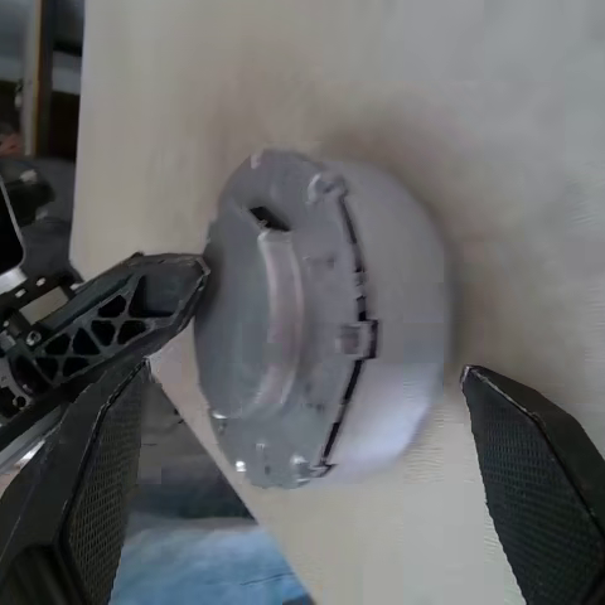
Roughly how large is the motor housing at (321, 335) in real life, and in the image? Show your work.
Real size: about 7.2 cm
Endpoints: (302, 486), (343, 163)
Apparent size = sqrt((343 - 302)^2 + (486 - 163)^2) = 326 px
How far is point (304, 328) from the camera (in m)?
0.109
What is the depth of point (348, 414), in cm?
10.0
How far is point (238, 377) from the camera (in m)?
0.125
